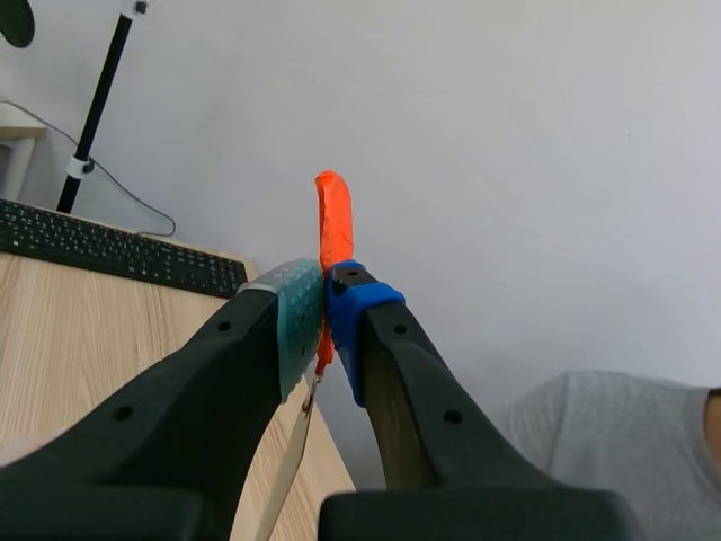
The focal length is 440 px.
In this image, the depth of the surface at 576,516 is roughly 4 cm.
The surface at 220,352 lies at a distance from the surface at 403,19 of about 83 cm.
distance from the surface at 658,457 to the surface at 364,112 is roughly 70 cm
Going straight from the surface at 411,44 to the surface at 576,516 covers 85 cm.
Along the camera's viewing axis, the surface at 364,112 is 82 cm out.
Measured from the camera, the surface at 220,352 is 8 cm away.
As for the surface at 658,457 and the surface at 411,44, the farther away is the surface at 411,44.
